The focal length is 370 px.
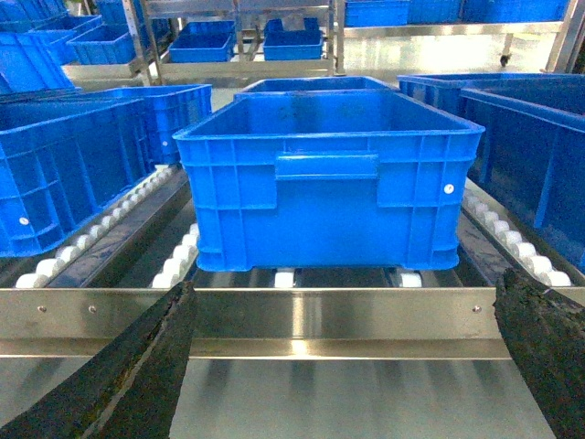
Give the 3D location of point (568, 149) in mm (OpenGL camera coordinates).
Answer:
(322, 93, -436)

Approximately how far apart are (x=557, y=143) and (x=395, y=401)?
515 mm

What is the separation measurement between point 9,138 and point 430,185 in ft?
1.584

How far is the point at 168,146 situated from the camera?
2.864 ft

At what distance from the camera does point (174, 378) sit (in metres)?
0.086

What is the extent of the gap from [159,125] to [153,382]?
0.868 meters

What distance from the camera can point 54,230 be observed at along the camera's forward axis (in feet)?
1.664

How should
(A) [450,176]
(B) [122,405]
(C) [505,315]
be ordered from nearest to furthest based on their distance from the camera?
1. (B) [122,405]
2. (C) [505,315]
3. (A) [450,176]

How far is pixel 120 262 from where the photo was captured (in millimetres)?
478

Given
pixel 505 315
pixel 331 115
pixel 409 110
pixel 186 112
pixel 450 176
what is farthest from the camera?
pixel 186 112

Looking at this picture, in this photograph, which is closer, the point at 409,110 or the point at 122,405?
the point at 122,405

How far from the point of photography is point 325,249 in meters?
0.428

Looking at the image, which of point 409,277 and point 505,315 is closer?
point 505,315

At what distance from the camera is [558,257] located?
48.7 centimetres

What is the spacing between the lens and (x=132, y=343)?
7.5 cm

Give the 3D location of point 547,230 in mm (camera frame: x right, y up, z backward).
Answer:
(336, -5, -492)

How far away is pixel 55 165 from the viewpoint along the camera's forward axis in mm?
506

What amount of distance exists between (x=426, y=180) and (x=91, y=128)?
0.534 m

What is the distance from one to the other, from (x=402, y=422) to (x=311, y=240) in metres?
0.444

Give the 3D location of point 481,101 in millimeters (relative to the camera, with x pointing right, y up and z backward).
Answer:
(325, 226, -652)

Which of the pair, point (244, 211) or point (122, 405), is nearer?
point (122, 405)

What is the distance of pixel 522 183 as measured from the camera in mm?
549

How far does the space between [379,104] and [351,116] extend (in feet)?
0.205
